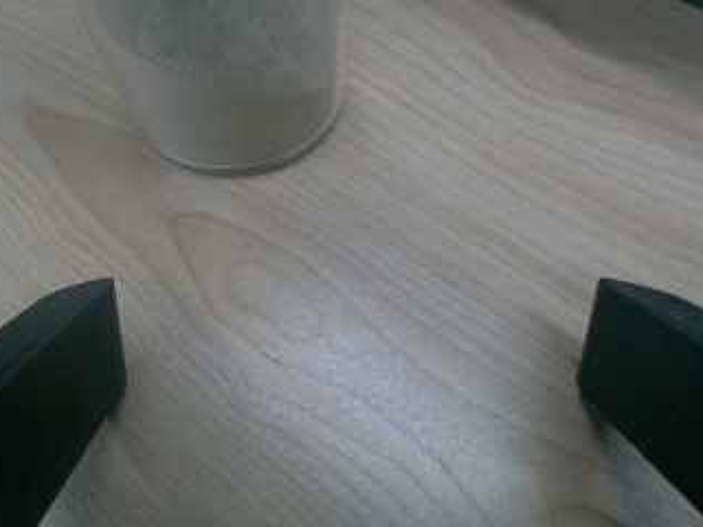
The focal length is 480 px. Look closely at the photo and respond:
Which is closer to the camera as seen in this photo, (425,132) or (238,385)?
(238,385)

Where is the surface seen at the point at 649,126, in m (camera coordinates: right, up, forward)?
(0.074, 0.034, 0.126)

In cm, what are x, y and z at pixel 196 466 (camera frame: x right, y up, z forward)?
(-2.9, -3.8, 8.6)

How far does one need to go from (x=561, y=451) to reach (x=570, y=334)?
0.077 feet

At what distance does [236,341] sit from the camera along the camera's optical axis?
3.79 inches

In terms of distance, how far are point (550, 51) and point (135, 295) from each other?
0.416ft

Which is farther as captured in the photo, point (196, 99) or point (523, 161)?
point (523, 161)

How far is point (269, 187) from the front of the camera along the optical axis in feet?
0.369

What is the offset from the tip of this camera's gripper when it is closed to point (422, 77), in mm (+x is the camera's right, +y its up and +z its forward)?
(20, 58, 17)

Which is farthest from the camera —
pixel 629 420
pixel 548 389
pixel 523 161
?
pixel 523 161

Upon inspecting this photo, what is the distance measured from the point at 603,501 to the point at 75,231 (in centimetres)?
12.0

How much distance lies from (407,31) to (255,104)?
61 mm

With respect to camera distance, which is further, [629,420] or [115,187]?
[115,187]

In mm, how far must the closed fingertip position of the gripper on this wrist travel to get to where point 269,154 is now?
39

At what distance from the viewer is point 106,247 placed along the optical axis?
0.103m

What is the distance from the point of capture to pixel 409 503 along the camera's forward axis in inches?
3.37

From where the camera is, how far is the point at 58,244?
10.2 cm

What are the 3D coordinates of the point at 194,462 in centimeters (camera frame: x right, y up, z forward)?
(-2.9, -3.7, 8.6)

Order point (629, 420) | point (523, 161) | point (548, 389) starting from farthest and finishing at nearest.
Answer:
point (523, 161), point (548, 389), point (629, 420)

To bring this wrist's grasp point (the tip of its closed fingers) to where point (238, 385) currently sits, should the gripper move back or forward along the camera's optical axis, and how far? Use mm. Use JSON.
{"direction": "back", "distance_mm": 20}

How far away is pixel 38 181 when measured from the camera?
0.357 feet

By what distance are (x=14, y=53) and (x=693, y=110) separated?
0.183 meters

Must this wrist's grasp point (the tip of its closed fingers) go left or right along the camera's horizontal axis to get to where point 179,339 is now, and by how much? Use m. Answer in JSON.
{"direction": "left", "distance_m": 0.034}

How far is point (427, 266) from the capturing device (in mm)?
105

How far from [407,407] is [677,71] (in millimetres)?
119

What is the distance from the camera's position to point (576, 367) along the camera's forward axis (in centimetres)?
9.9

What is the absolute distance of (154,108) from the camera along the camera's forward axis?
0.101 metres
